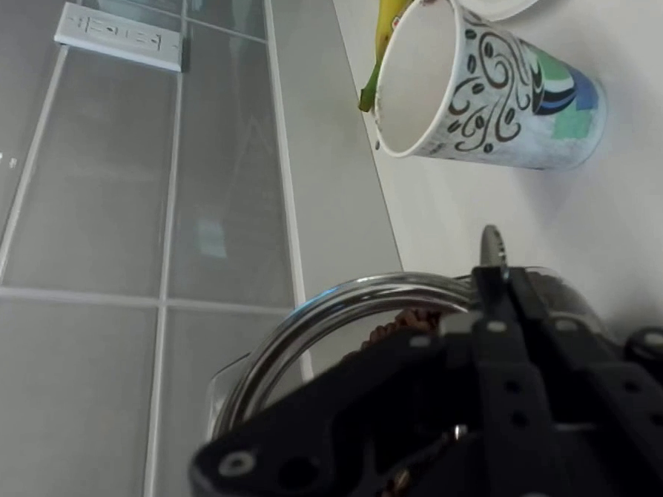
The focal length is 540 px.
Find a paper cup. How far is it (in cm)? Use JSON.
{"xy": [481, 101], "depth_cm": 26.6}
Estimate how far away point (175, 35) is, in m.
0.603
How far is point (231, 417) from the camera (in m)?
0.201
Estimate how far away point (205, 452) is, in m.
0.088
